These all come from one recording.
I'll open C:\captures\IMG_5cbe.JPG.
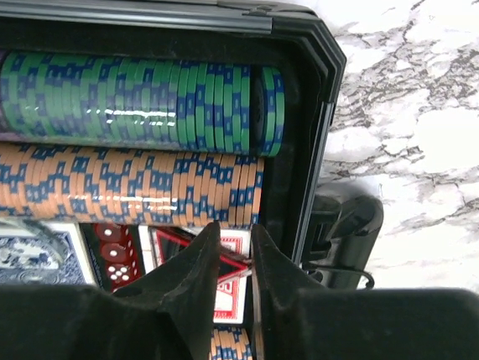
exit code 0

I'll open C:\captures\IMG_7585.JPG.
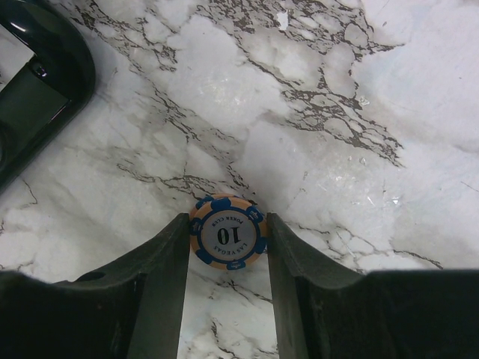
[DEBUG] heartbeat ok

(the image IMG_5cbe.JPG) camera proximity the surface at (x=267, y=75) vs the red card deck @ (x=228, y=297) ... surface at (x=267, y=75)
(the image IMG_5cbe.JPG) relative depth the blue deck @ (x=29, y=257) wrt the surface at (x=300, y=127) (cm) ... 6.0
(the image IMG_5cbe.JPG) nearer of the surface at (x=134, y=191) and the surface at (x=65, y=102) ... surface at (x=65, y=102)
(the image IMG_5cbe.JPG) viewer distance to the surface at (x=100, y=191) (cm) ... 15.4
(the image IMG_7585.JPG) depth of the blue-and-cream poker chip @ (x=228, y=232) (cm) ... 14.8
